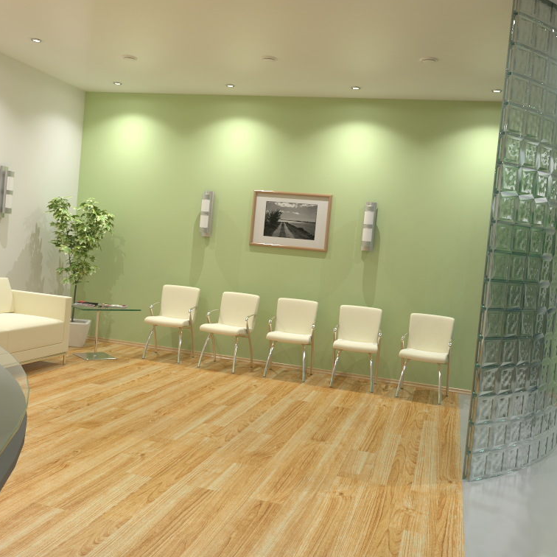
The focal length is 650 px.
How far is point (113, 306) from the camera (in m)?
7.718
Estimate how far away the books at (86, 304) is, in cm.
764.0
